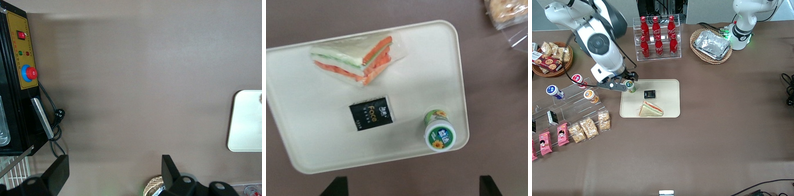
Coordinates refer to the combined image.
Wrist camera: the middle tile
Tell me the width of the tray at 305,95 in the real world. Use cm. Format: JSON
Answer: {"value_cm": 26.9}
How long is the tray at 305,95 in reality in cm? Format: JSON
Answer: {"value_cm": 38.7}
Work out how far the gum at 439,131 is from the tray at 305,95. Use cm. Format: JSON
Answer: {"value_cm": 27.5}
